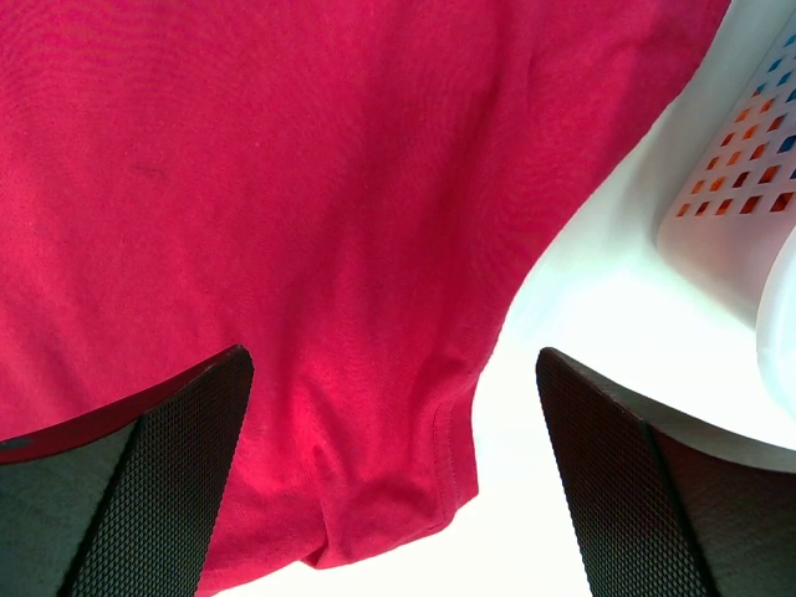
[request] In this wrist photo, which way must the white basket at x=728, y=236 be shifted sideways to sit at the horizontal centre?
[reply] left
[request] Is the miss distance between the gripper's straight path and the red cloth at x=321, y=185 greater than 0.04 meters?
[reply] no
